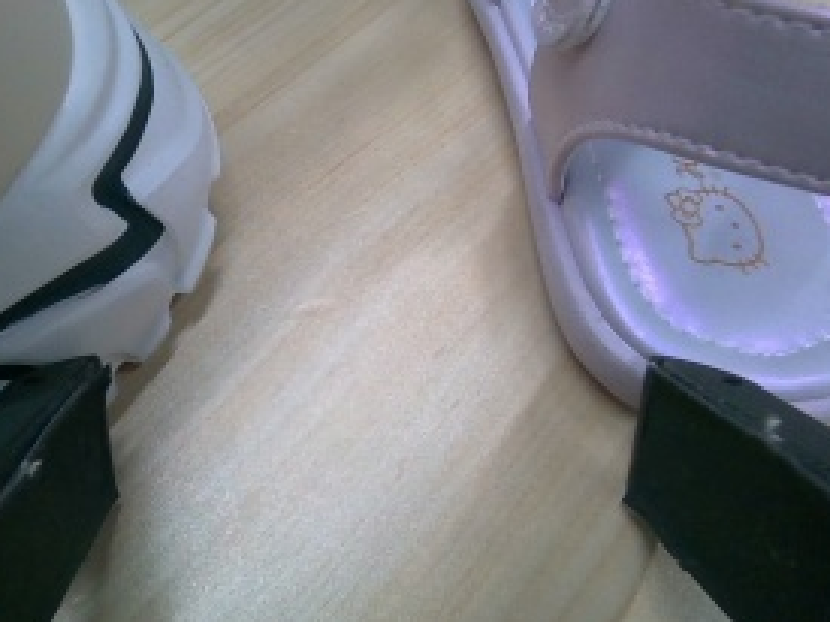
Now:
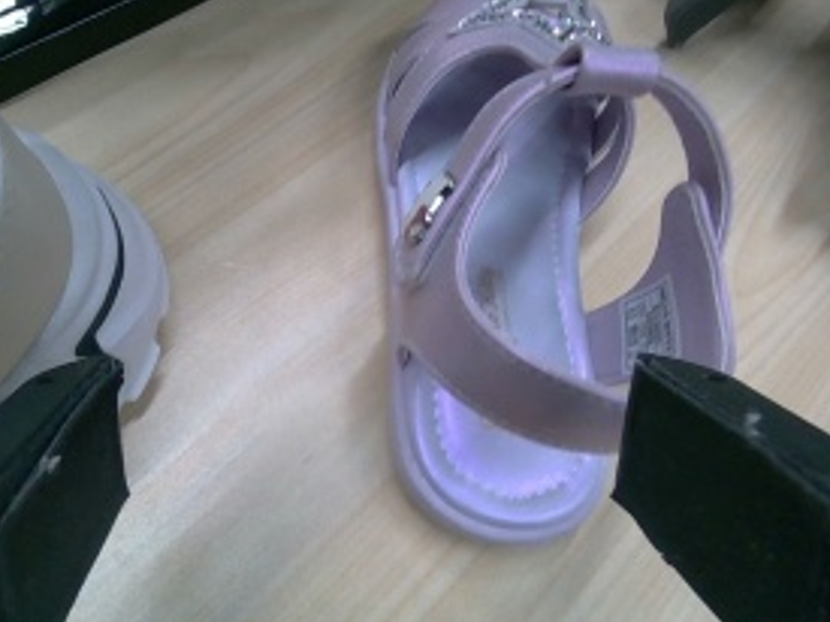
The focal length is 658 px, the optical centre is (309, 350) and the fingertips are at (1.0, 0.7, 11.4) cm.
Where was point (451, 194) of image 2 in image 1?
out of view
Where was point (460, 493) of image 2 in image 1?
[686, 357]
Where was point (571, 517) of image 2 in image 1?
out of view
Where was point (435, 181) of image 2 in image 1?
out of view
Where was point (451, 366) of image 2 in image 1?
[683, 109]
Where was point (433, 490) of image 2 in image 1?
[642, 358]
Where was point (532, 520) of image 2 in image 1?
[808, 384]
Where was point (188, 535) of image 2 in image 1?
[285, 469]
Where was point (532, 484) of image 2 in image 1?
[794, 336]
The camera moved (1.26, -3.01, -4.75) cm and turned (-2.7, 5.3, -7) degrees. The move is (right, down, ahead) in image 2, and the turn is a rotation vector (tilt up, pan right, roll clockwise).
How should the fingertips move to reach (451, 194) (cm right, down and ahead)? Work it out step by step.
Match in image 1: out of view, so can't triangulate
Estimated depth ≈ 13.3 cm
Right of the camera = (x − centre x) × depth ÷ focal length = (451 − 309) × 13.3 ÷ 658 = 2.9 cm
Down from the camera = (y − centre y) × depth ÷ focal length = (194 − 350) × 13.3 ÷ 658 = -3.2 cm
Offset = (right, down, depth) − fingertips = (2.9, -3.2, 13.3) − (1.0, 0.7, 11.4) = (1.9, -3.9, 1.9) cm
If I closed now, would that point be between the fingertips? no
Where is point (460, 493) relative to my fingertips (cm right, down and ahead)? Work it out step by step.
Match in image 1: (686, 357)
Lens distortion: small
Corrected for the turn = (686, 357) rotated by (2.7, -5.3, 7) degrees = (607, 367)
Disparity in x = 607 − 460 = 147 px
Pixels from centre = 607 − 309 = 298 px
Depth = (focal length × move right − pixels from centre × move ahead) ÷ disparity = (658 × 1.26 − 298 × (-4.75)) ÷ 147 = (829.08 − (-1415.5)) ÷ 147 = 2244.58 ÷ 147 = 15.3 cm
Right of the camera = (x − centre x) × depth ÷ focal length = (460 − 309) × 15.3 ÷ 658 = 3.5 cm
Down from the camera = (y − centre y) × depth ÷ focal length = (493 − 350) × 15.3 ÷ 658 = 3.3 cm
Offset = (right, down, depth) − fingertips = (3.5, 3.3, 15.3) − (1.0, 0.7, 11.4) = (2.5, 2.6, 3.9) cm
If I closed now, would that point be between the fingertips? no
